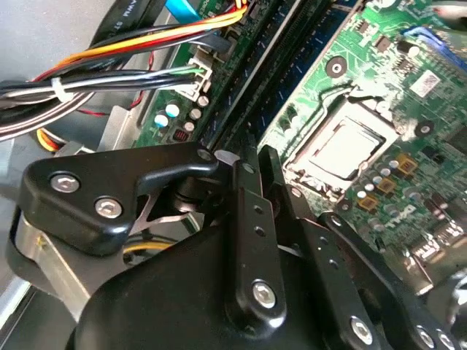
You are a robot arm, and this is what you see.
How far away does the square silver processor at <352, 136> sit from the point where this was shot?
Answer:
180 millimetres
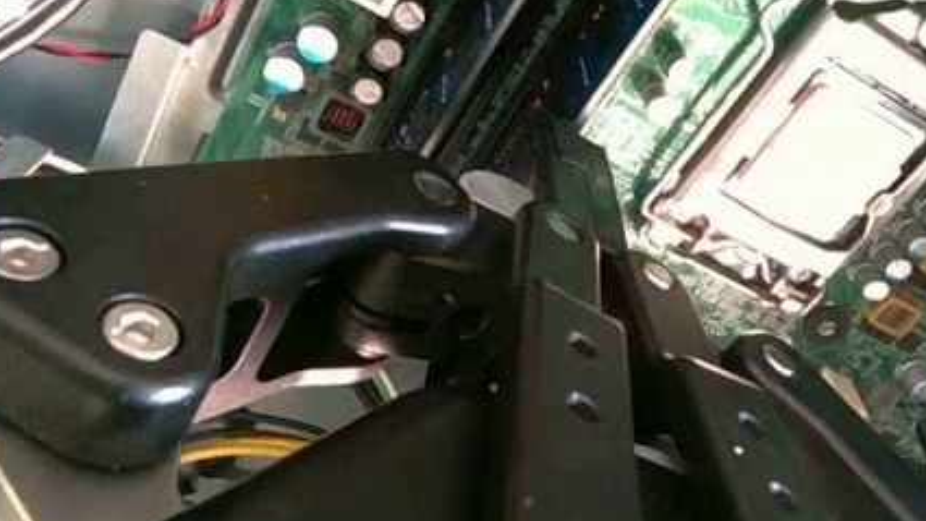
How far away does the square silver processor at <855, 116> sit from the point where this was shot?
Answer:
181 millimetres
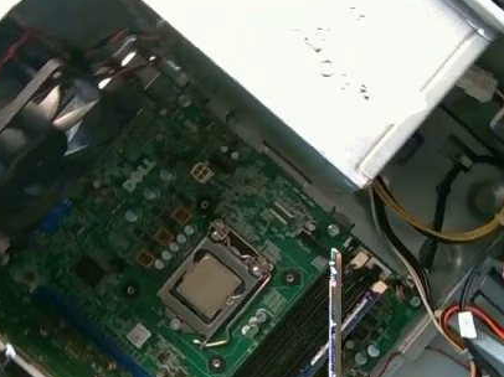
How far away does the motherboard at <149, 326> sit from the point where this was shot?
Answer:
327 millimetres
